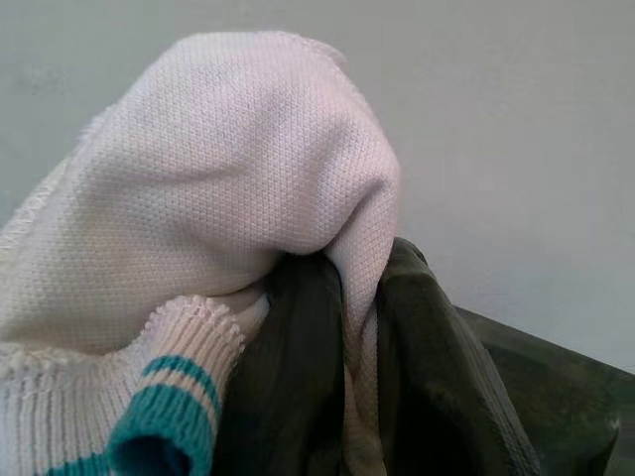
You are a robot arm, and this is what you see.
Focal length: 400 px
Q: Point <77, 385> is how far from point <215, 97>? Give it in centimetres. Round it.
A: Roughly 5 centimeters.
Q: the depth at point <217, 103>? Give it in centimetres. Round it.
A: Roughly 7 centimeters.
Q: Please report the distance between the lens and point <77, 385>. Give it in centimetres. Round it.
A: Roughly 6 centimeters.
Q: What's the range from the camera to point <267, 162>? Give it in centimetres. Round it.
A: Roughly 7 centimeters.
